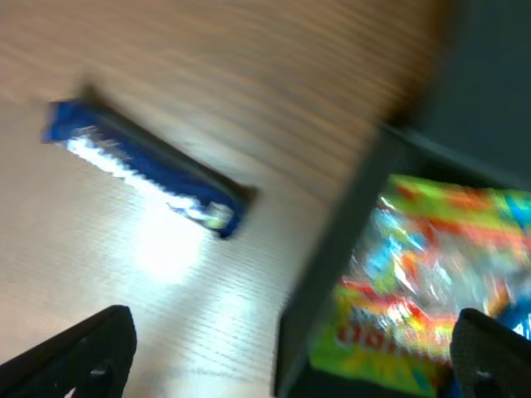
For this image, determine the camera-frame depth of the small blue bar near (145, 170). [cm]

23.8 centimeters

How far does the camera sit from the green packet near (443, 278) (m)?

0.258 meters

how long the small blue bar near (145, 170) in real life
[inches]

5.5 inches

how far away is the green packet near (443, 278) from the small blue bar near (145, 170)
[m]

0.220 meters

